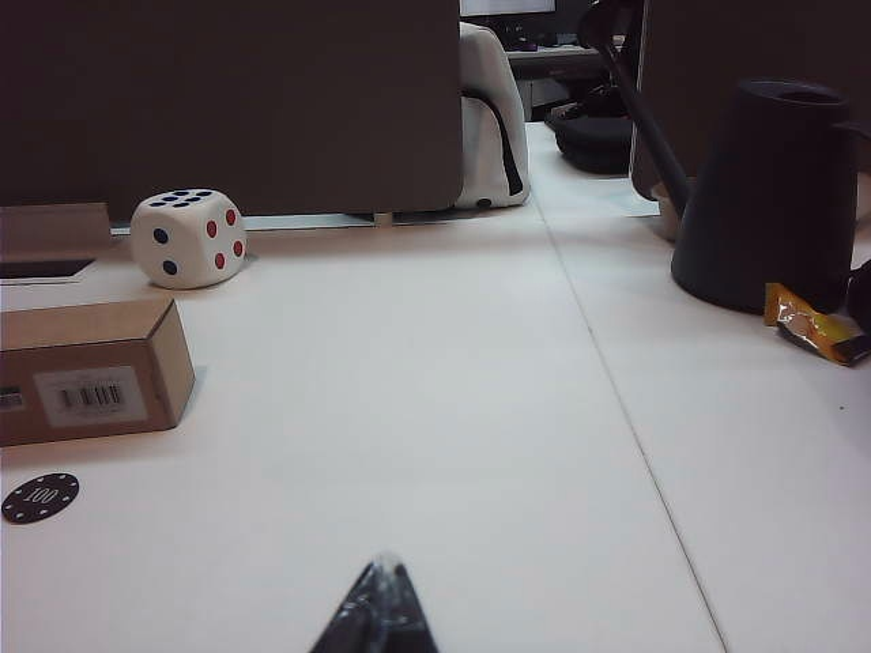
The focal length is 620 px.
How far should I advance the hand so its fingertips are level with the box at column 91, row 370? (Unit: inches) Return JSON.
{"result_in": 9.6}
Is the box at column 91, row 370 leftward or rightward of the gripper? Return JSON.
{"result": "left"}
